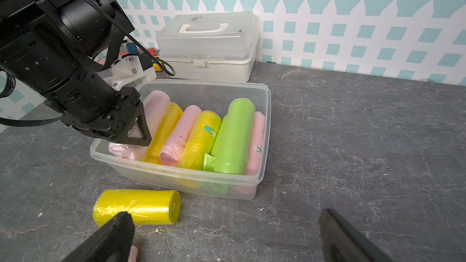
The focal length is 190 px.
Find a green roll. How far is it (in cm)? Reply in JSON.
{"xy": [231, 161], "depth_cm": 28.9}
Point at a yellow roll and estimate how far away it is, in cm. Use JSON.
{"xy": [153, 207], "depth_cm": 29.9}
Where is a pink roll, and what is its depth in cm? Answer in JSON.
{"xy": [176, 142], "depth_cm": 36.2}
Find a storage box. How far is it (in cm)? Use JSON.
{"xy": [212, 95], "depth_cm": 43.9}
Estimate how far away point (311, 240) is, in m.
0.284
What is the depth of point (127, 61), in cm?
30.3
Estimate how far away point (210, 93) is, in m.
0.437
